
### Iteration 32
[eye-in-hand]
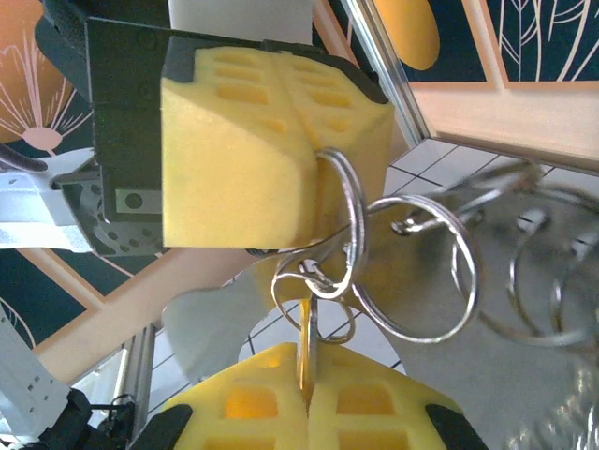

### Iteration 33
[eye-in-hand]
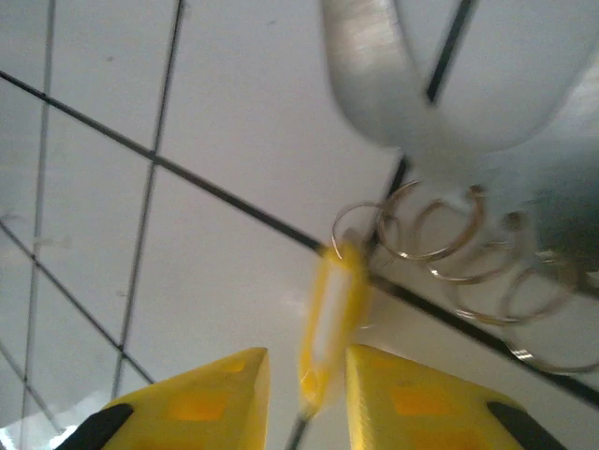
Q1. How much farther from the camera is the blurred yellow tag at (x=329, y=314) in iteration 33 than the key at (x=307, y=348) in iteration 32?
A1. 3.1 centimetres

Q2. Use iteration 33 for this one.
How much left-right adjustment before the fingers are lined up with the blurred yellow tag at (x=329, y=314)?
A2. right by 0.7 centimetres

